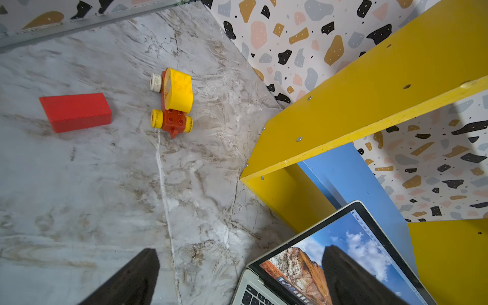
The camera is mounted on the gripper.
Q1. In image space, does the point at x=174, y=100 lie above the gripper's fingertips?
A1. yes

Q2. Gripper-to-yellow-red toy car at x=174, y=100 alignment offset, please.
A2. left 97 mm, up 45 mm

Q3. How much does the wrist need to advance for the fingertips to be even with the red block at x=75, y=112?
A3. 138 mm

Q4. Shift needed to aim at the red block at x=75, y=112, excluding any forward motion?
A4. left 193 mm, up 43 mm

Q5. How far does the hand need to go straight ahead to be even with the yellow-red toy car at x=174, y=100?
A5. 194 mm

